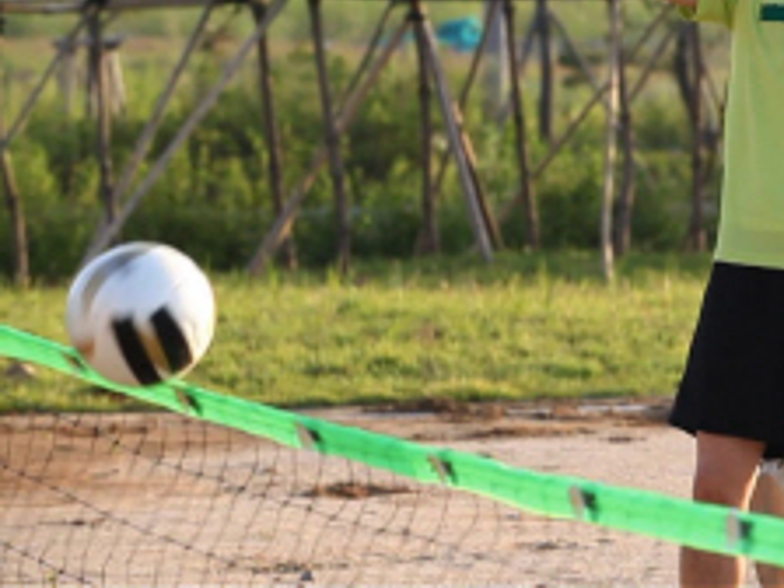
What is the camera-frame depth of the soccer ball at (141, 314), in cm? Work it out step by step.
Opposite edges: (65, 314), (216, 314)
Physical size across the line of sight ≈ 28.5 cm
Size in pixels = 216 - 65 = 151 px
Focal length ≈ 5650 px
Distance from the camera = focal length × physical size / size in pixels = 5650 × 28.5 / 151 = 1066.4 cm
